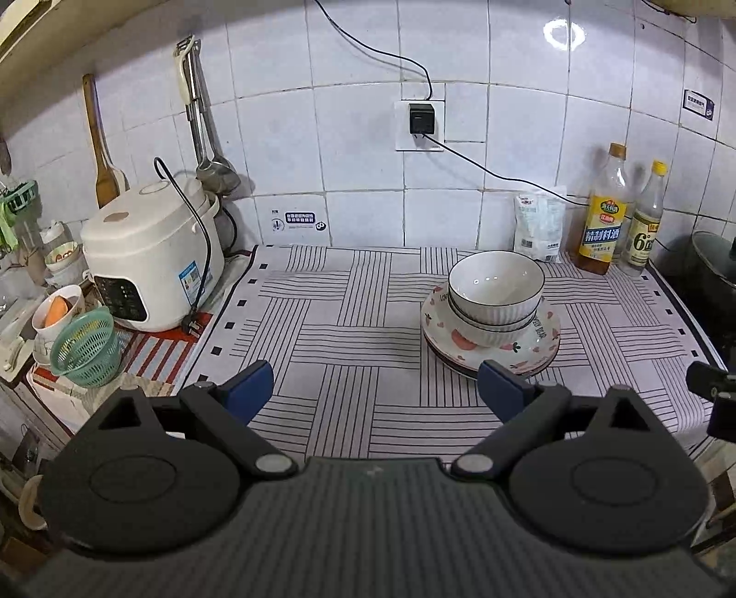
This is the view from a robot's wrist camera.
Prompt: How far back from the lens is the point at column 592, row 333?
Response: About 47.1 cm

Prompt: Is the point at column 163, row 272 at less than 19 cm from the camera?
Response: Nope

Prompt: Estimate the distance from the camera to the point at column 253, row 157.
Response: About 61.3 cm

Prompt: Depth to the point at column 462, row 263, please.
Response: About 44.1 cm

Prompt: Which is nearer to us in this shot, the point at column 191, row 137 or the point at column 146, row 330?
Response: The point at column 146, row 330

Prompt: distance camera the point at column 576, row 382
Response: About 40.3 cm

